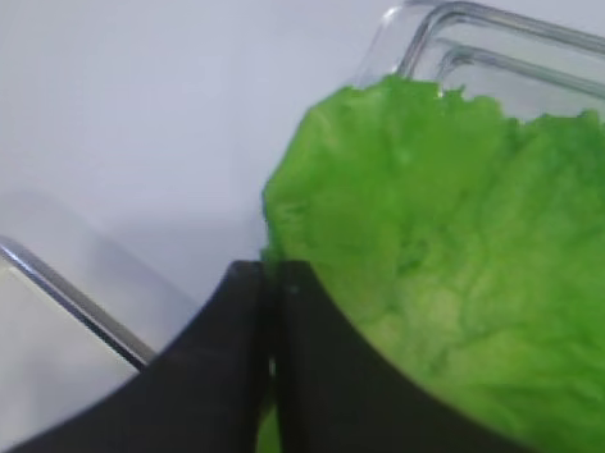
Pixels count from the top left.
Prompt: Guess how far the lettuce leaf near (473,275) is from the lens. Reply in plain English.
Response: Relative to the camera, the lettuce leaf near (473,275) sits at a depth of 16.6 cm.

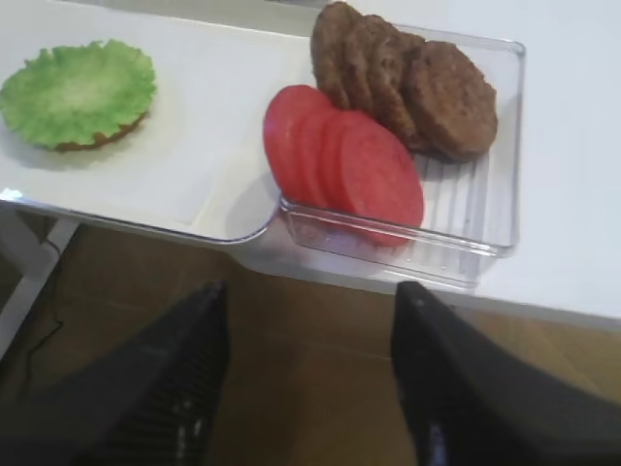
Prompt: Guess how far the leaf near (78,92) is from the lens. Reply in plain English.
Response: Relative to the camera, the leaf near (78,92) sits at a depth of 36.2 cm.

